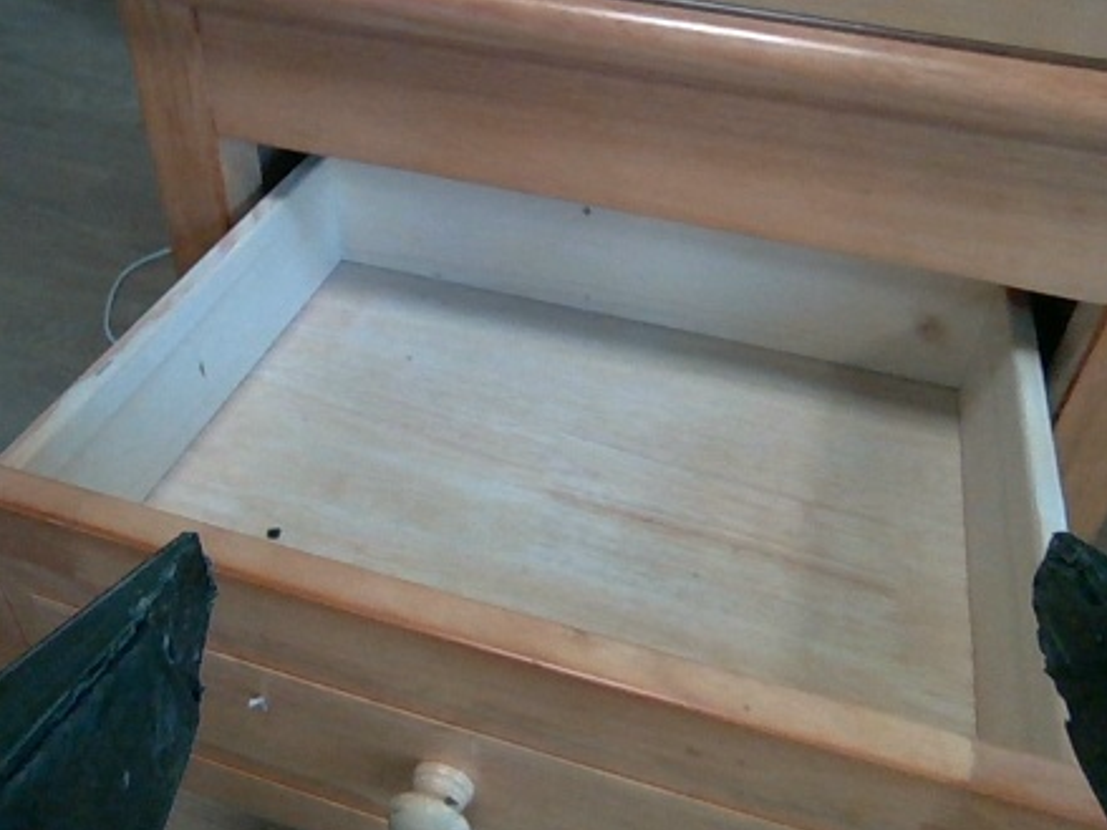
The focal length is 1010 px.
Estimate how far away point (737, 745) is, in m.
0.238
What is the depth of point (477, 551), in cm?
40.0
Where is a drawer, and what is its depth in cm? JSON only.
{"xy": [659, 520], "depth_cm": 41.7}
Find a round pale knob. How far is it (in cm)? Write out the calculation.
Location: (424, 818)
Endpoints: (392, 806), (463, 810)
Span in the image = √((463 - 392)² + (810 - 806)²) = 71 px
Physical span ≈ 1.9 cm
Depth = focal length × physical span / span in the image = 1010 × 1.9 / 71 = 27.0 cm
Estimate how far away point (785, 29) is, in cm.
34.1
